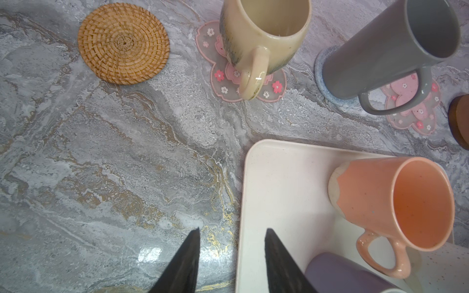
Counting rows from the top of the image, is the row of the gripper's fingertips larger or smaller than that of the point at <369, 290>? The row number is smaller for the gripper's fingertips.
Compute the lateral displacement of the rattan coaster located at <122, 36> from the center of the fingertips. From here, 0.142 m left.
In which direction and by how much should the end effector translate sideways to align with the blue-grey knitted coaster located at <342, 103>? 0.193 m right, approximately.
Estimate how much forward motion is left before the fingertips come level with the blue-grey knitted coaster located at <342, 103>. 0.218 m more.
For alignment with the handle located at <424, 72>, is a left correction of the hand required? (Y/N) N.
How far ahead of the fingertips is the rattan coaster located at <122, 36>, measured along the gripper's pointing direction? 0.194 m in the pointing direction.
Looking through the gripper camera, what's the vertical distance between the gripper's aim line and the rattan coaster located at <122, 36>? Nudge it 0.109 m up.
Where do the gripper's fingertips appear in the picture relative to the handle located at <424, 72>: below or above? In the picture, the gripper's fingertips are below the handle located at <424, 72>.
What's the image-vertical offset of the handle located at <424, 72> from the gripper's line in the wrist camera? Shift 0.072 m up to line up.
